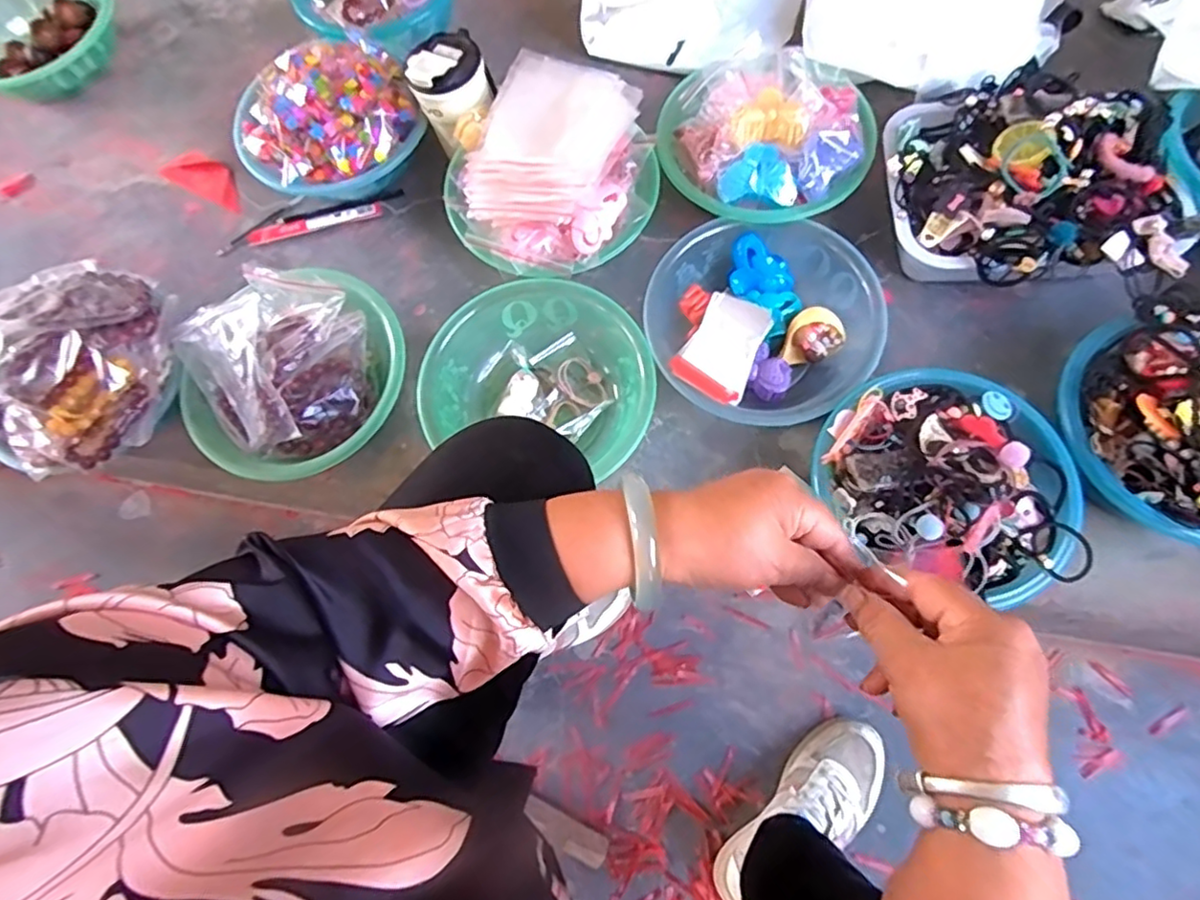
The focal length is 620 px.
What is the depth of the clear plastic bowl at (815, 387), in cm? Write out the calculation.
Edge pixels: (642, 322), (888, 322)
Real span ≈ 26.2 cm
Apparent span = 888 − 642 = 246 px
Distance from the camera = focal length × real span ÷ apparent span = 620 × 26.2 ÷ 246 = 66.0 cm
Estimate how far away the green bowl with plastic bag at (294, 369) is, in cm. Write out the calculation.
Edge pixels: (176, 353), (406, 353)
Real span ≈ 25.0 cm
Apparent span = 406 − 176 = 230 px
Distance from the camera = focal length × real span ÷ apparent span = 620 × 25.0 ÷ 230 = 67.4 cm
